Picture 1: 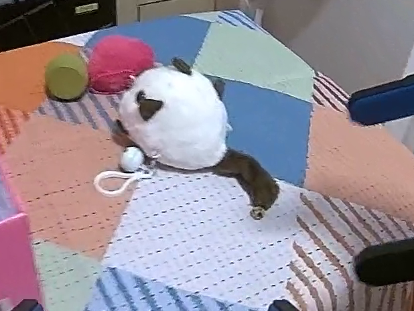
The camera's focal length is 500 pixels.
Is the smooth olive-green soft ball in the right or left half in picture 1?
Left.
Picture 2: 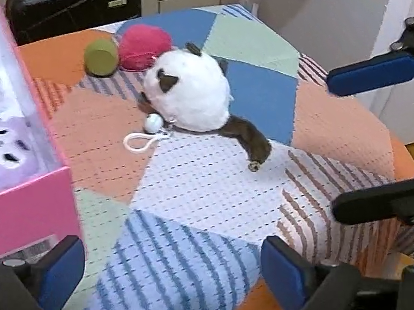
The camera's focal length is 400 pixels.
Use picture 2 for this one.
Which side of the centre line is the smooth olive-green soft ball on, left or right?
Left.
